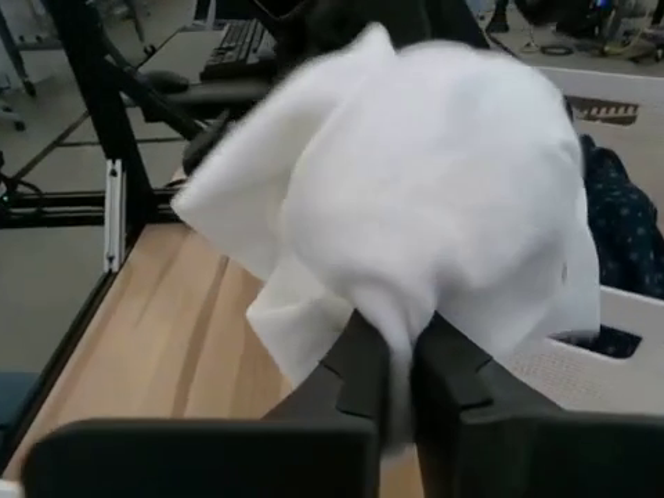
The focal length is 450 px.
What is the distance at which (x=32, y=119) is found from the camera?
3253mm

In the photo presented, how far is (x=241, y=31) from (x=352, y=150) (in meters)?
1.250

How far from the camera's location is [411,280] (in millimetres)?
93

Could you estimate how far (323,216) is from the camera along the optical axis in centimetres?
10.3

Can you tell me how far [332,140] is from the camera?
110mm

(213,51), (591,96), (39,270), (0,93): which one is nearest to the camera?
(591,96)

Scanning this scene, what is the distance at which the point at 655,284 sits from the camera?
0.868 feet

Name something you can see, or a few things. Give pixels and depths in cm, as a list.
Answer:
- garment (393, 317): 9.1 cm

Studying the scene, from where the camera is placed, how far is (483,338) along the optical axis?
0.363ft

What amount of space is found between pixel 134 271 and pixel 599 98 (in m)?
0.603

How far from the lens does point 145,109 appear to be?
60.1 cm

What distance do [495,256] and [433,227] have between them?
17 mm

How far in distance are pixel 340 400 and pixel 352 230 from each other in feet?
0.149

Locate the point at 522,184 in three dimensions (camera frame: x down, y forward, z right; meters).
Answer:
(-0.016, 0.107, 0.046)

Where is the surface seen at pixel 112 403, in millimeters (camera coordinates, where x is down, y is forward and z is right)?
(152, 439, -216)

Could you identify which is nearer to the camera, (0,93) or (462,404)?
(462,404)

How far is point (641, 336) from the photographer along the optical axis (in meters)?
0.235

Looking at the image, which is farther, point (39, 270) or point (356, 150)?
point (39, 270)
